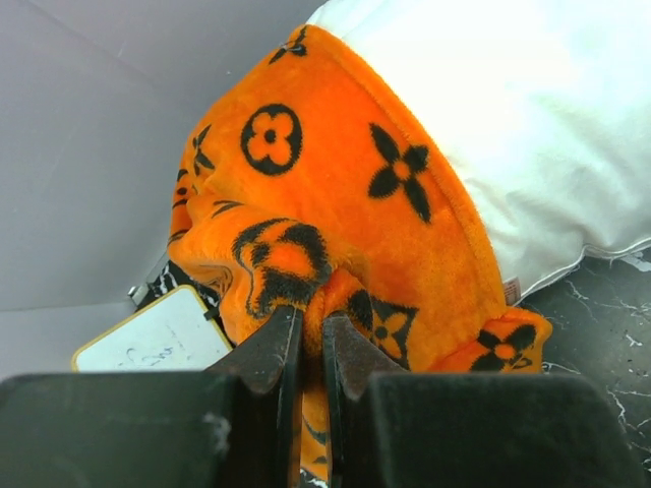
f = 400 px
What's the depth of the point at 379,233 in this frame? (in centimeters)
About 23.5 centimeters
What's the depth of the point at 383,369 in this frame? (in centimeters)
About 7.8 centimeters
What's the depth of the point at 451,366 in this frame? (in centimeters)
About 24.7 centimeters
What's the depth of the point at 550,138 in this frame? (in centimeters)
About 23.8 centimeters
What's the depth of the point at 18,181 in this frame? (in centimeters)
About 46.6 centimeters
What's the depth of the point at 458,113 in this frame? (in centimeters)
About 24.6 centimeters
